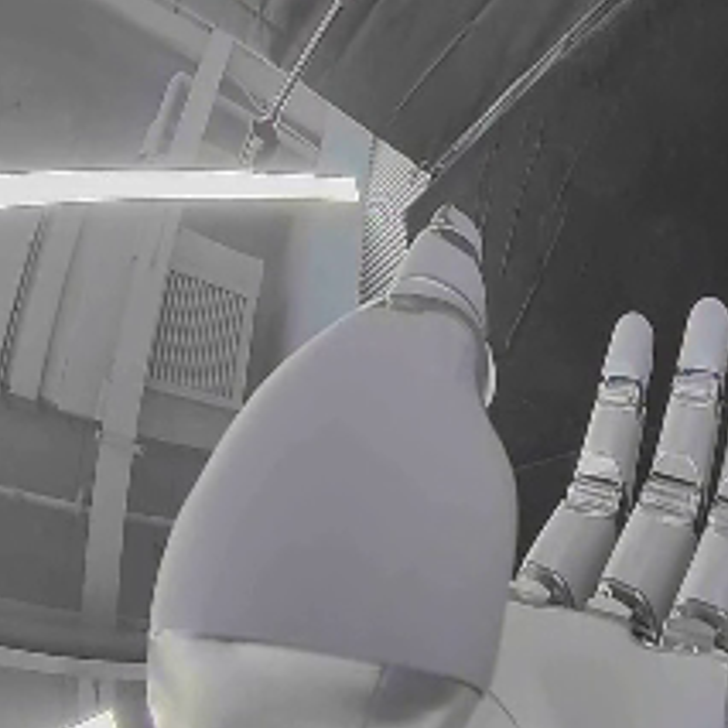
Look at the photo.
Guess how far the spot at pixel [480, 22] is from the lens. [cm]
105.9
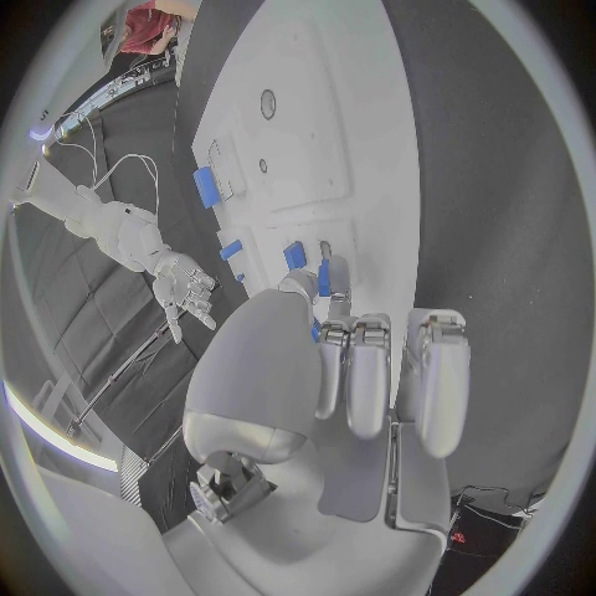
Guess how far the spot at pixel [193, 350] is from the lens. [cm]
97.2
